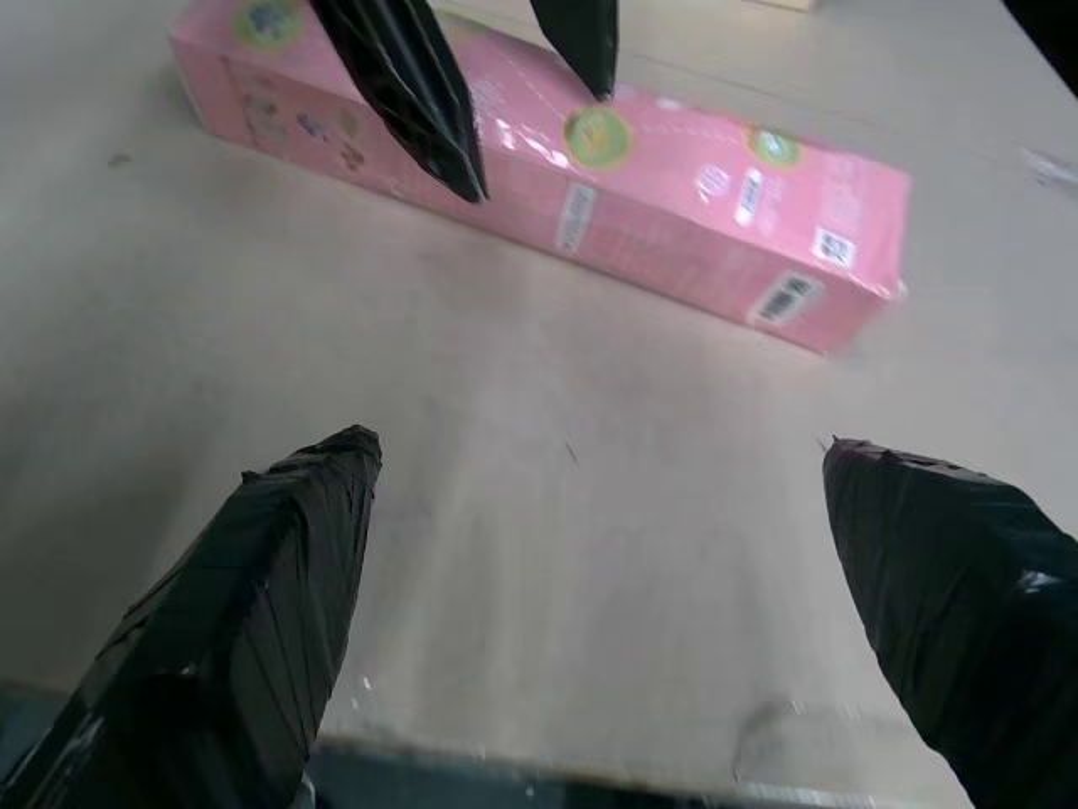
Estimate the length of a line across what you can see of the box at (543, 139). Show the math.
Real size ≈ 5.6 cm
Edge pixels: (508, 238), (569, 70)
Size in the image = √((569 - 508)² + (238 - 70)²) = 179 px
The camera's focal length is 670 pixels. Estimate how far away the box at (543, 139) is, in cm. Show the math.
Distance from the camera = focal length × real size / size in the image = 670 × 5.6 / 179 = 21.0 cm
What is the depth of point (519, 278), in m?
0.226
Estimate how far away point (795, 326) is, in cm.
22.5
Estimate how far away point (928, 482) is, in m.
0.076
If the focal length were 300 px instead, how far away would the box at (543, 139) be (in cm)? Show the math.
Distance from the camera = focal length × real size / size in the image = 300 × 5.6 / 179 = 9.4 cm
